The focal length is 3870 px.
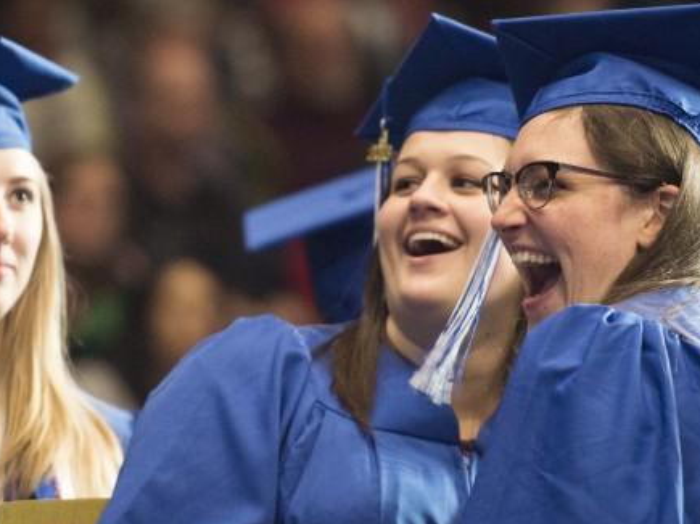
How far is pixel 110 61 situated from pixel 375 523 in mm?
6689

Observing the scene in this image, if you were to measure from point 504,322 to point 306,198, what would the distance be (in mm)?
1243

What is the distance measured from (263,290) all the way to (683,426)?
6.51m

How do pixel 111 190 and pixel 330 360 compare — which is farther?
pixel 111 190

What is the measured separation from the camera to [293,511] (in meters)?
5.11

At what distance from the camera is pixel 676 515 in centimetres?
405

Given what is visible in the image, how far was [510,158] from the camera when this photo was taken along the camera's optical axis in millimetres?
4682

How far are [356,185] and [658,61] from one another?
6.44 feet

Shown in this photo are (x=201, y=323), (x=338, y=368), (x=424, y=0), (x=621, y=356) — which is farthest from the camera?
(x=424, y=0)

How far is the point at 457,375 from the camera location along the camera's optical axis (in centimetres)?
525

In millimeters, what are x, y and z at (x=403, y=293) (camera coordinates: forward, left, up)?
(5519, -76, -45)

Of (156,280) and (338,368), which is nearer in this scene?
(338,368)

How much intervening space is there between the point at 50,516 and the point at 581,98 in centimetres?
109

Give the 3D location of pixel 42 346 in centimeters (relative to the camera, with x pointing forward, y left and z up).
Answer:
(632, 50, -14)

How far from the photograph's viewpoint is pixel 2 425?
6.18m

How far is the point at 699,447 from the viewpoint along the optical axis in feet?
13.6

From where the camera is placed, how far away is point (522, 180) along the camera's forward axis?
15.2ft

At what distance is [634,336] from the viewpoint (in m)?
4.18

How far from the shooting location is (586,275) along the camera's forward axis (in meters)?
4.56

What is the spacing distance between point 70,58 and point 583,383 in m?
7.28

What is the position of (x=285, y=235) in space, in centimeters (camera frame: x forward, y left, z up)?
(636, 11, 4)

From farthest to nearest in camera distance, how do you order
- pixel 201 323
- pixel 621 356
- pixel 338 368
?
pixel 201 323
pixel 338 368
pixel 621 356
